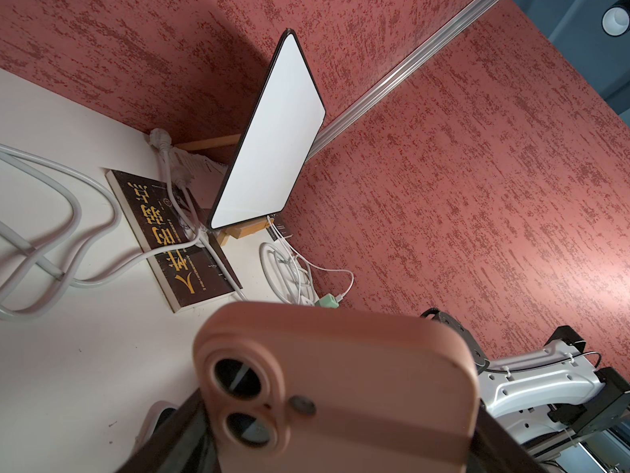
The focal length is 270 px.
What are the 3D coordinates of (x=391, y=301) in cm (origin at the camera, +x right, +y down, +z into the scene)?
(23.6, 18.5, 81.6)

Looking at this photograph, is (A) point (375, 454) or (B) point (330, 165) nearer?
(A) point (375, 454)

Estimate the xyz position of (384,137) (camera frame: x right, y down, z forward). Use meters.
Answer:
(0.223, -0.293, 0.837)

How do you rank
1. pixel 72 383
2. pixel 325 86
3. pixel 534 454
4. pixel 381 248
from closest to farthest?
pixel 72 383, pixel 534 454, pixel 325 86, pixel 381 248

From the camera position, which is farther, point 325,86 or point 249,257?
point 325,86

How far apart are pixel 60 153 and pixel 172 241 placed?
0.158 m

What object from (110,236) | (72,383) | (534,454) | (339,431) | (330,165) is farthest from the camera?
(330,165)

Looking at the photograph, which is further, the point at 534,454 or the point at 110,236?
the point at 534,454

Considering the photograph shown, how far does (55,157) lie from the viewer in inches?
13.40

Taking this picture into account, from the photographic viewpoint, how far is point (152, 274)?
14.20 inches

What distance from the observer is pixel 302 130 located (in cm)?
61.2

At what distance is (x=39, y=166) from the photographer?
1.033ft

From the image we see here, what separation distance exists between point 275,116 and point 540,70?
78.7 cm

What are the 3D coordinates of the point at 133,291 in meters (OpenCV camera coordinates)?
(-0.208, 0.059, 0.324)

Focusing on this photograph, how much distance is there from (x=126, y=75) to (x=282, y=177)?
0.317 metres

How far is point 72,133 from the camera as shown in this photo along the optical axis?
38.1 centimetres

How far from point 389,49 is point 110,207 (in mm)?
723

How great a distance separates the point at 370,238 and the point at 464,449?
79.2 centimetres

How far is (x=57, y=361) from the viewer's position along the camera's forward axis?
233 millimetres

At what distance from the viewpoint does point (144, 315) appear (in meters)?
0.318

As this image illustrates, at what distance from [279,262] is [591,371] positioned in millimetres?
594

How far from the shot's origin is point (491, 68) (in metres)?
0.753

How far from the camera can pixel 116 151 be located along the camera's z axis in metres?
0.434
